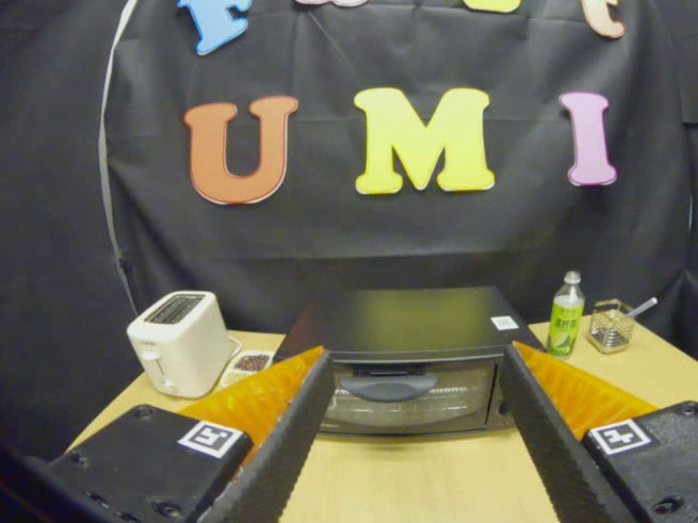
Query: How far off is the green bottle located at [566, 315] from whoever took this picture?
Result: The depth is 53.8 cm.
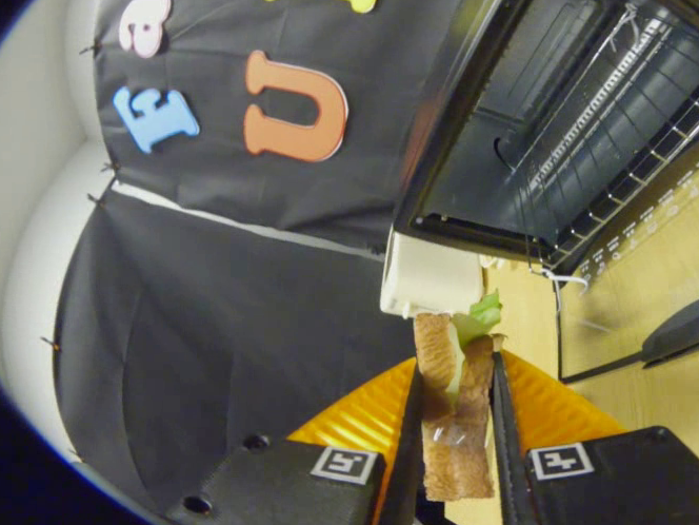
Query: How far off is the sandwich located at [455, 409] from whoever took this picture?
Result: The depth is 11.3 cm.
